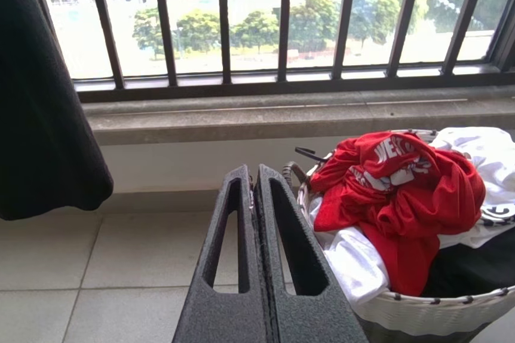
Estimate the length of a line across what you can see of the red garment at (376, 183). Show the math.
Physical size ≈ 19.2 cm
Edge pixels: (335, 151), (441, 233)
Size in the image = sqrt((441 - 335)^2 + (233 - 151)^2) = 134 px
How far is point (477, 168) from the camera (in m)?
0.607
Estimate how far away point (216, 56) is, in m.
0.894
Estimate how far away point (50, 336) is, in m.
0.815
